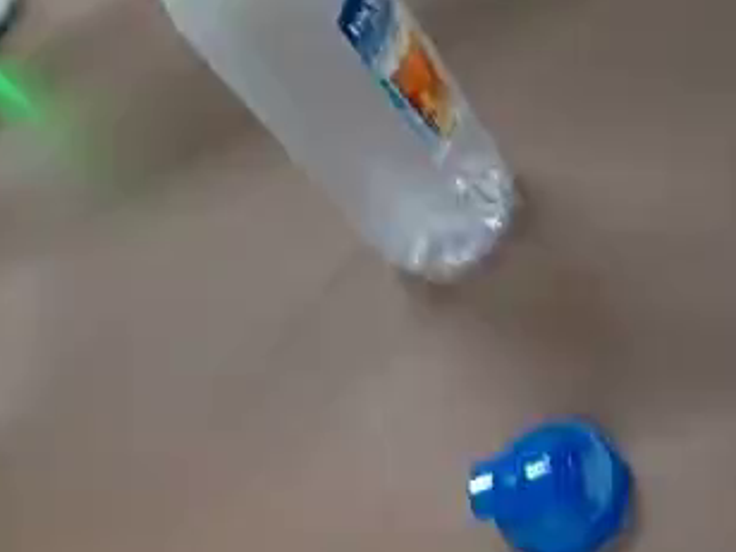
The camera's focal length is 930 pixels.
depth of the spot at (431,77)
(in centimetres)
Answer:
45.6
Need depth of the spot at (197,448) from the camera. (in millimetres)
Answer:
549
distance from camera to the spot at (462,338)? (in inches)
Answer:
19.4
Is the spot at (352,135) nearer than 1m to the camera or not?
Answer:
yes
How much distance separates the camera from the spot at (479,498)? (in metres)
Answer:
0.406
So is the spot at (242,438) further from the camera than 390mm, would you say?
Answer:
yes
